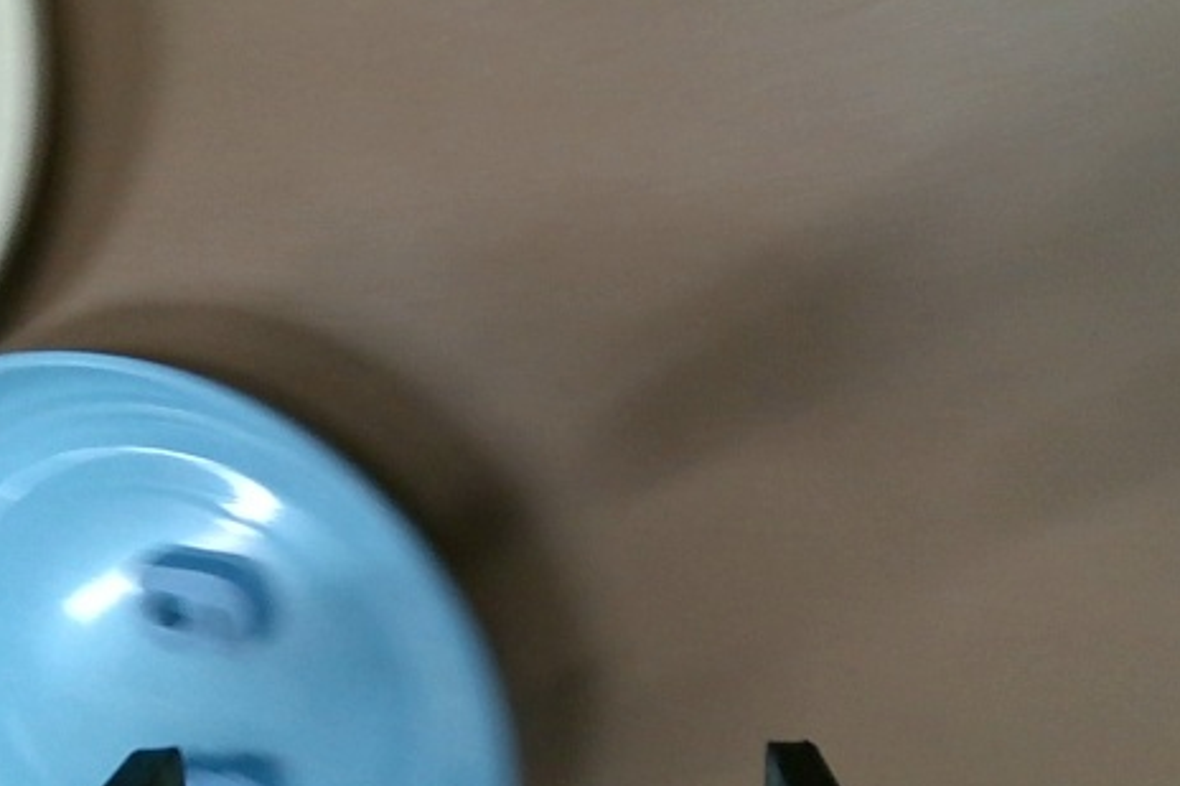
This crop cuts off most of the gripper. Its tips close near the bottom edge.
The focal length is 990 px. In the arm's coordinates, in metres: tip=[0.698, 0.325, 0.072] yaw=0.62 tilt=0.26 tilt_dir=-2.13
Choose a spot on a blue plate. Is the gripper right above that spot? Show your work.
Blue plate: at (62, 563)
Spot straight below the gripper: (566, 593)
Gap right in the image ~ -0.132 m
Gap up in the image ~ -0.001 m
Image right, in the arm's axes = (cos(yaw), sin(yaw)) = (cos(0.62), sin(0.62)) = (0.814, 0.581)
Image up, in the arm's axes = (-sin(yaw), cos(yaw)) = (-0.581, 0.814)
Move = gap right * image right + gap up * image up = -0.132 * (0.814, 0.581) + (-0.001) * (-0.581, 0.814) = (-0.107, -0.078) m
New position = tip + move = (0.698, 0.325) + (-0.107, -0.078) = (0.591, 0.247) m
Length of the move = sqrt((-0.107)**2 + (-0.078)**2) = 0.132 m
Lined up (within 0.02 m)? 0.132 >= 0.02, so no
